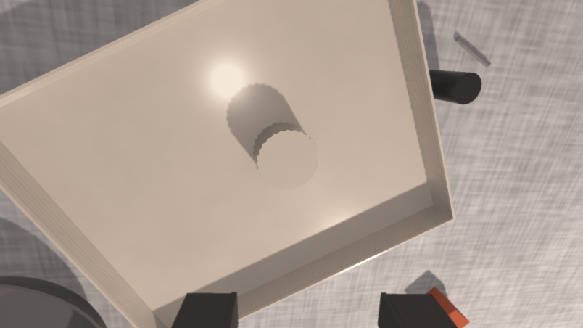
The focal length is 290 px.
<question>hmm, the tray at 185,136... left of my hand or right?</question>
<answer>left</answer>
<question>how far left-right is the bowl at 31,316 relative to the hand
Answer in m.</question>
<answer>left 0.225 m</answer>
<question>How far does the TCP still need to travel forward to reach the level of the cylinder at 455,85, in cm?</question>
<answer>13.3 cm</answer>
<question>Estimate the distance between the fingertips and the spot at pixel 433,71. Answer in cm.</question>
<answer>21.7 cm</answer>
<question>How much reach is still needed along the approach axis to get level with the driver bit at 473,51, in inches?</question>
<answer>6.8 in</answer>
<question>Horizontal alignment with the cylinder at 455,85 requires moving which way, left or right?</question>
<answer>right</answer>
